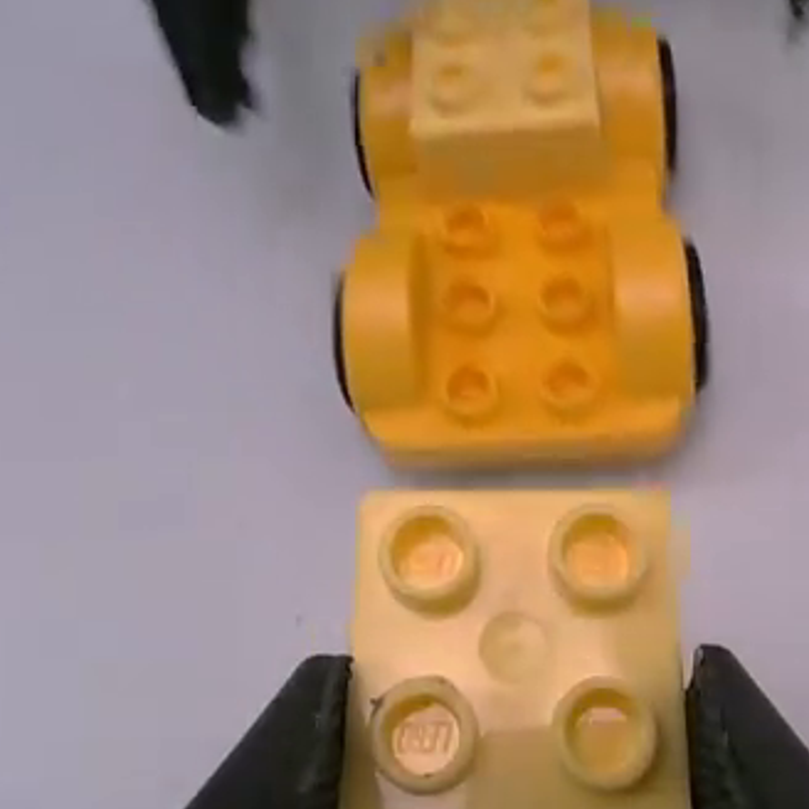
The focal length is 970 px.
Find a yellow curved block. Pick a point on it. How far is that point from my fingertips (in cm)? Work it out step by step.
Where the fingertips would meet: pixel (523, 709), depth ≈ 9.5 cm
Yellow curved block: pixel (516, 748), depth ≈ 8.5 cm
Forward = object depth - fingertip depth = 8.5 - 9.5 = -1.0 cm
Right of the fingertips ≈ -0.1 cm
Down from the fingertips ≈ 0.0 cm
Total distance = √(forward² + right² + down²) = √((-1.0)² + (-0.1)² + 0.0²) = 1.0 cm
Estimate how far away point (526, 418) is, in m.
0.153
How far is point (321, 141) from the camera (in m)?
0.212
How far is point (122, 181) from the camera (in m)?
0.213
